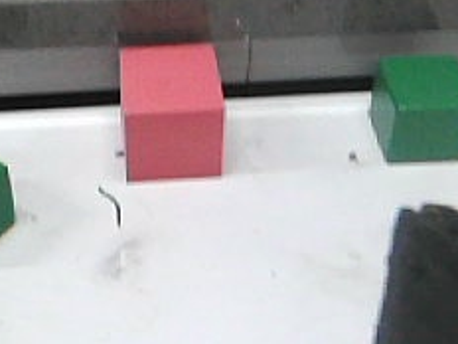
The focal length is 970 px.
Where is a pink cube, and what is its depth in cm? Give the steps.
Pixel: (172, 87)
Edge pixels: (169, 47), (177, 177)
Size in pixels = sqrt((177 - 169)^2 + (177 - 47)^2) = 130 px
Physical size ≈ 7.9 cm
Distance from the camera = focal length * physical size / size in pixels = 970 * 7.9 / 130 = 58.9 cm
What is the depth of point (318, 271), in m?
0.54
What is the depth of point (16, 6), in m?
0.59
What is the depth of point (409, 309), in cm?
10.2
